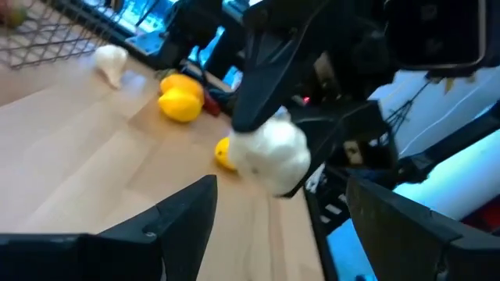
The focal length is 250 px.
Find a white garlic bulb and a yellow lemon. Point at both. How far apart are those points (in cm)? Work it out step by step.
White garlic bulb: at (110, 55), depth ≈ 37.8 cm
Yellow lemon: at (181, 105), depth ≈ 39.4 cm
Offset across the image ≈ 12.8 cm
Depth offset = 39.4 - 37.8 = 1.6 cm
Distance = √(offset across the image² + depth offset²) = √(12.8² + 1.6²) = 12.9 cm
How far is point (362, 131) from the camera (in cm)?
15.2
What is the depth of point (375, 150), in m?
0.180
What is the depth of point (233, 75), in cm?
87.2
